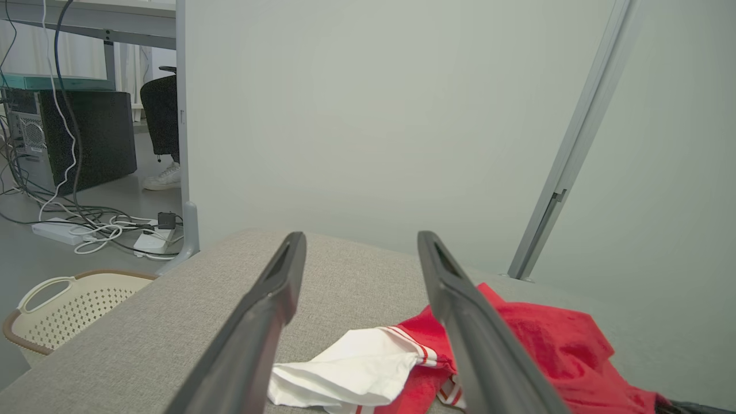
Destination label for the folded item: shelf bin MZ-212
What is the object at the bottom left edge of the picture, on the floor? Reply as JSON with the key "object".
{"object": "cream plastic basket with a brown rim"}
The surface at (81, 306) further away than the white sleeve at pixel (351, 367)? (Y/N)
Y.
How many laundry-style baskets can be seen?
There is one basket in view.
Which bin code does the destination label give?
MZ-212
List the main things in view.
Gripper fingers, red and white cloth, grey surface, partition panels, basket, computer tower, cables, power strips
